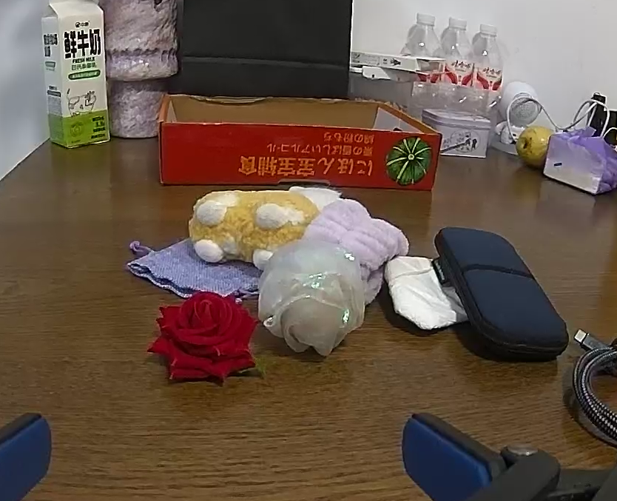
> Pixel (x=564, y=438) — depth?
0.274 metres or so.
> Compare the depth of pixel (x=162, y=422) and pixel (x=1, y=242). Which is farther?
That would be pixel (x=1, y=242).
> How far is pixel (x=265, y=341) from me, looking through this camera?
Estimated at 0.336 metres.
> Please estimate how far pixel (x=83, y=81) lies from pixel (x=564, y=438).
Looks like 0.737 metres.
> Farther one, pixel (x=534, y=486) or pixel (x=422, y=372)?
Farther: pixel (x=422, y=372)
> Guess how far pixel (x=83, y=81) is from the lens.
The camera is 0.727 metres from pixel (x=83, y=81).
